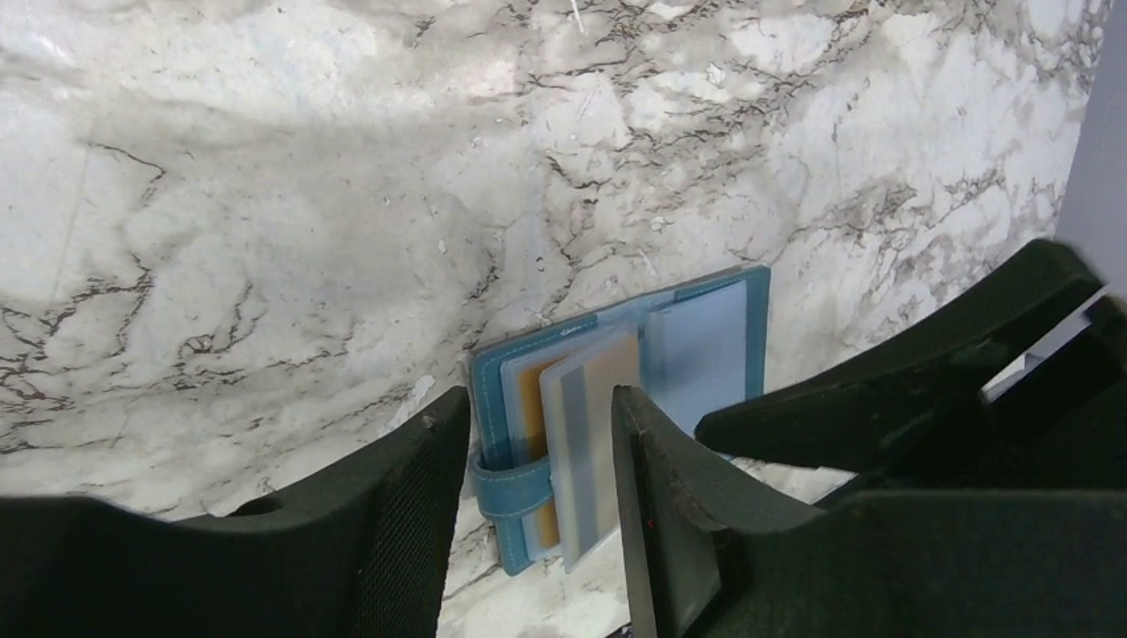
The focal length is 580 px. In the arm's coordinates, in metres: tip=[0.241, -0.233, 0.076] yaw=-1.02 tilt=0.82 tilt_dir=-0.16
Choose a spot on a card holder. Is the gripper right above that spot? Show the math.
Card holder: pixel (698, 319)
Going straight down, the gripper lands at: (436, 335)
Offset right in the image ≈ 0.119 m
Offset up in the image ≈ -0.010 m (as if seen from straight overhead; perspective puts the point's pixel above the landing spot)
Image right, in the arm's axes = (cos(yaw), sin(yaw)) = (cos(-1.02), sin(-1.02)) = (0.523, -0.852)
Image up, in the arm's axes = (-sin(yaw), cos(yaw)) = (0.852, 0.523)
Move = offset right × image right + offset up × image up = 0.119 × (0.523, -0.852) + (-0.010) × (0.852, 0.523) = (0.054, -0.107) m
Target = tip + move = (0.241, -0.233) + (0.054, -0.107) = (0.295, -0.340) m
Distance to move = √(0.054² + (-0.107)²) = 0.120 m
Lined up (within 0.02 m)? 0.120 ≥ 0.02, so no
